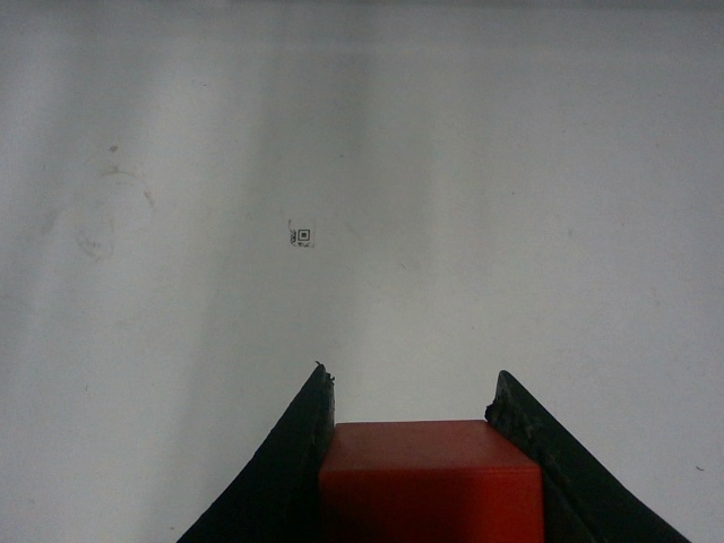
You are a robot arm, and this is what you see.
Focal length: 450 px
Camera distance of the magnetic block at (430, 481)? 7 cm.
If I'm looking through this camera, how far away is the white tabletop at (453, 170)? 30 cm.
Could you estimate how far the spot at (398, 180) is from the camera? 30 cm.
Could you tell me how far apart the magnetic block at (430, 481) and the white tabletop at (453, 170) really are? 25 cm.
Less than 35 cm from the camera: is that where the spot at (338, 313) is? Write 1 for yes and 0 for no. 1
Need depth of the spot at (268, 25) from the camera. 34 cm.
